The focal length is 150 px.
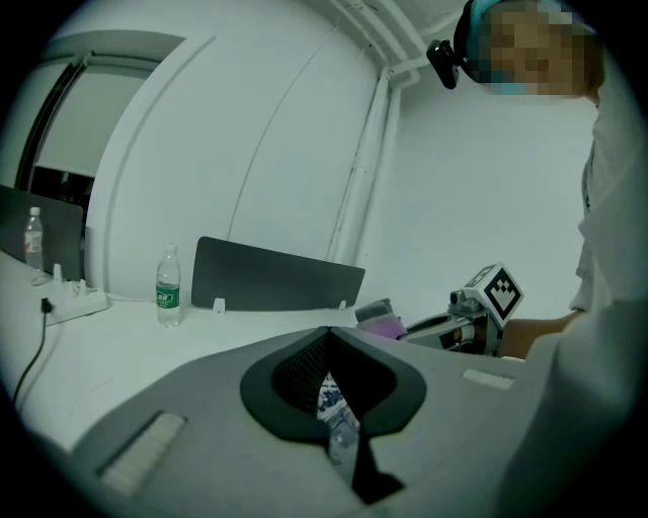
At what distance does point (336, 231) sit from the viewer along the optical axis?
2.698 ft

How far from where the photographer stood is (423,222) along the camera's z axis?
2.744ft

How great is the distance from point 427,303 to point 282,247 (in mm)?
845

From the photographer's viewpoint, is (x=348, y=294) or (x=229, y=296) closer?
(x=229, y=296)

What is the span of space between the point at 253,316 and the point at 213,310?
0.146 m

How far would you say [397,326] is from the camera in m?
0.199

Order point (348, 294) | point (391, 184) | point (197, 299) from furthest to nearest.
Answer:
point (391, 184)
point (348, 294)
point (197, 299)

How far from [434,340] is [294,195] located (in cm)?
69.2

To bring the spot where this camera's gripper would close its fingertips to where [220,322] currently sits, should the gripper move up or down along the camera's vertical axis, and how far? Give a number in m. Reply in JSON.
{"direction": "down", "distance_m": 0.161}

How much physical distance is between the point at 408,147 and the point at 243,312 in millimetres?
1492

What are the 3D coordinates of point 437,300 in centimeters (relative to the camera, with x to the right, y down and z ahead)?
(62.8, 25.8, 72.8)

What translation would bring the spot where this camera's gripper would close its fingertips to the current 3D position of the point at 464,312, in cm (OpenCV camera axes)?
(19.3, 2.9, 5.9)

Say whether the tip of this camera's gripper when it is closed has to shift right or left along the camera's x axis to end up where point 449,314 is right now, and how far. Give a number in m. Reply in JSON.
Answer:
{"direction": "right", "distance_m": 0.190}

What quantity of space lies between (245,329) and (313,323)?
0.274 metres

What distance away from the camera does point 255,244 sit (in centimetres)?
60.1

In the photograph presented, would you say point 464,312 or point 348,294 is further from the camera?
point 348,294

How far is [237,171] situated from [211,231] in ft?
0.806

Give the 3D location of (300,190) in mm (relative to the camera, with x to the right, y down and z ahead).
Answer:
(-120, -301, 672)

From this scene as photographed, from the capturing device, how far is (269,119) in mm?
499

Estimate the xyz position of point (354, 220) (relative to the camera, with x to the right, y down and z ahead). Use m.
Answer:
(0.177, -0.218, 0.918)

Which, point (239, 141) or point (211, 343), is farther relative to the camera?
point (239, 141)

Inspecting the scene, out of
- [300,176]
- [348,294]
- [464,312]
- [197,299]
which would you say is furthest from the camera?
[348,294]

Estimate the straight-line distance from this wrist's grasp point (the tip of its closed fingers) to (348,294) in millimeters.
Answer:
753

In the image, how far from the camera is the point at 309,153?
0.650 meters

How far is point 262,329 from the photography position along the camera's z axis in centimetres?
45.8

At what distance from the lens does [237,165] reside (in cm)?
48.2

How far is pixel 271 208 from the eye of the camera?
2.002 ft
